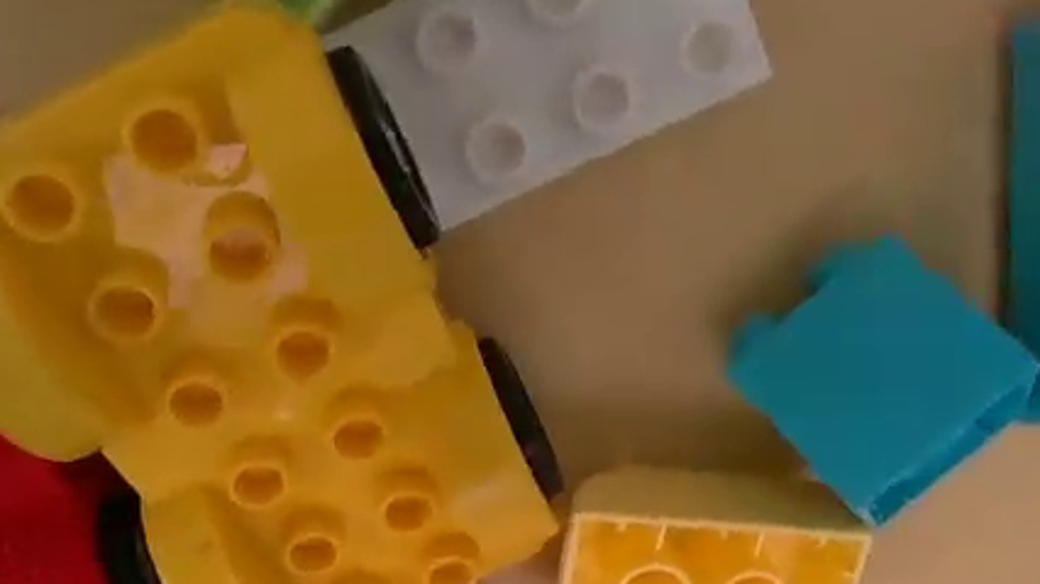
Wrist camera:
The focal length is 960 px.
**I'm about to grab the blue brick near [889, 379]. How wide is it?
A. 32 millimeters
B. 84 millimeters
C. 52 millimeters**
A. 32 millimeters

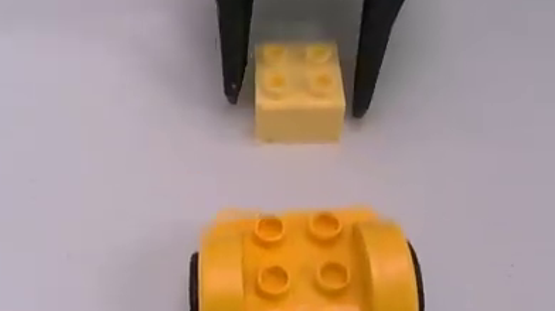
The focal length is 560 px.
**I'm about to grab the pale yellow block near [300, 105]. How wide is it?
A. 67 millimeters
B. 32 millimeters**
B. 32 millimeters

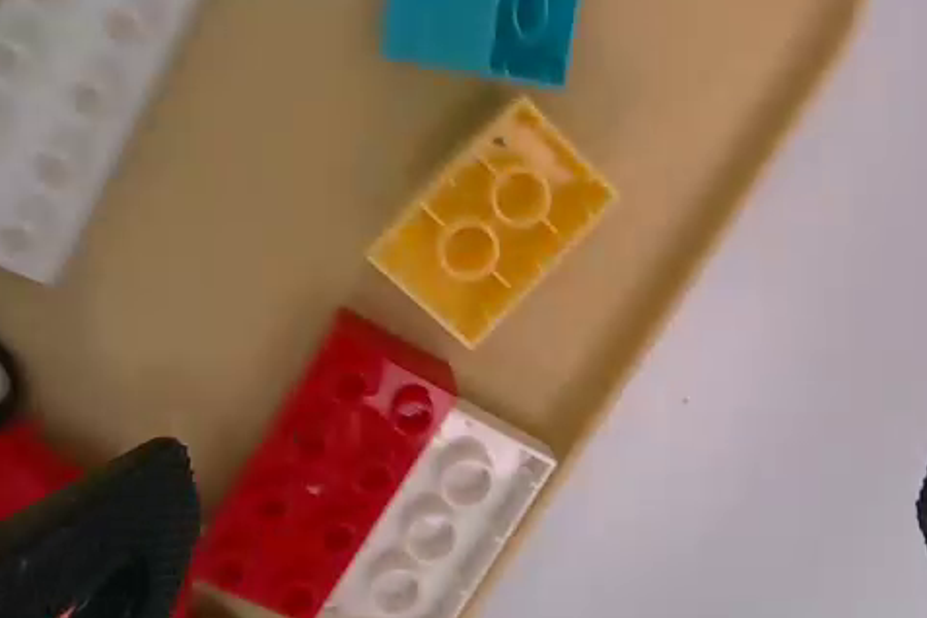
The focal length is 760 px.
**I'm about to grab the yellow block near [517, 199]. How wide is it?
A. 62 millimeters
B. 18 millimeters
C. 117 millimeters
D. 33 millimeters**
D. 33 millimeters

